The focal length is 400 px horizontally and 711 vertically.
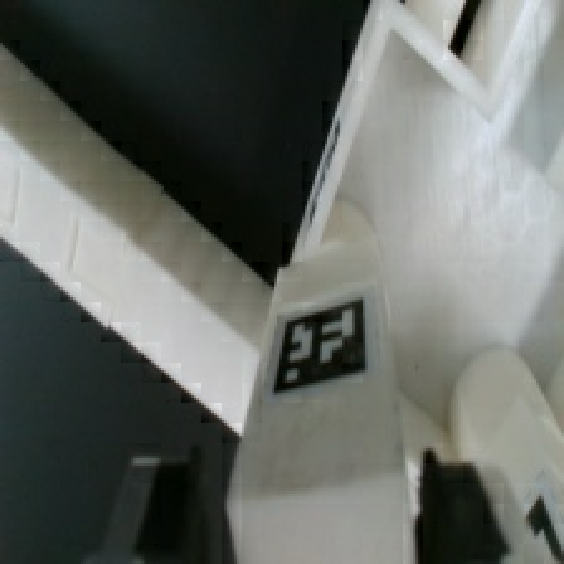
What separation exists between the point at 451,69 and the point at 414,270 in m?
0.049

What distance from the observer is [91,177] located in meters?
0.132

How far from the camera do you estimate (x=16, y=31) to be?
0.142 meters

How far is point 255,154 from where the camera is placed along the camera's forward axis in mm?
143

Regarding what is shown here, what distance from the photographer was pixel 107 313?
0.130m

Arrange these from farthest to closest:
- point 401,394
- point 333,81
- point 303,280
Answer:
point 401,394 > point 333,81 > point 303,280

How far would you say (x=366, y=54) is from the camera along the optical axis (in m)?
0.105

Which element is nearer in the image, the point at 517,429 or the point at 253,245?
the point at 517,429

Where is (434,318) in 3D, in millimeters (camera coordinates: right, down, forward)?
(55, 9, 147)

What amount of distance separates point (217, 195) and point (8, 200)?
0.215ft

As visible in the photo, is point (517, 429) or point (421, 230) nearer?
point (517, 429)

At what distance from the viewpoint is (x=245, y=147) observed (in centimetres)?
14.2

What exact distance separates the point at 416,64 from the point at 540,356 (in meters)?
0.077

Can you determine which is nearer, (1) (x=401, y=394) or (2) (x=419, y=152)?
(2) (x=419, y=152)

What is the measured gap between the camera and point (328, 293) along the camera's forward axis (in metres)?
0.101

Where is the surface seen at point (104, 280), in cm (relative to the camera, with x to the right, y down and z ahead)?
(-5.8, 0.1, 12.8)

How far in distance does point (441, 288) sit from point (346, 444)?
0.096 meters

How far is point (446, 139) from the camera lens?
0.435 feet

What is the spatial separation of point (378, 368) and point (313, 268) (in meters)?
0.036

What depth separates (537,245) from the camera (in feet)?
0.449

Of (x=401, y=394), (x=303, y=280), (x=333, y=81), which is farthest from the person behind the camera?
(x=401, y=394)

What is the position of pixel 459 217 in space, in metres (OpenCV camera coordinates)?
(0.060, -0.012, 0.138)

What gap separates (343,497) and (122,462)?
151 mm
